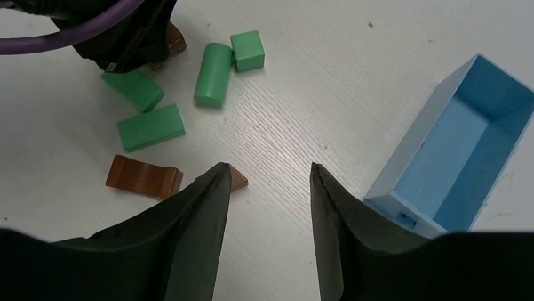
1. Which vertical rule-of-thirds line is the blue open-topped box at x=437, y=181 nearer to: right or left?
Right
2. Which image half, left or right, should the arm drop a lid in so it is on the other side from the green block at x=158, y=126?
Right
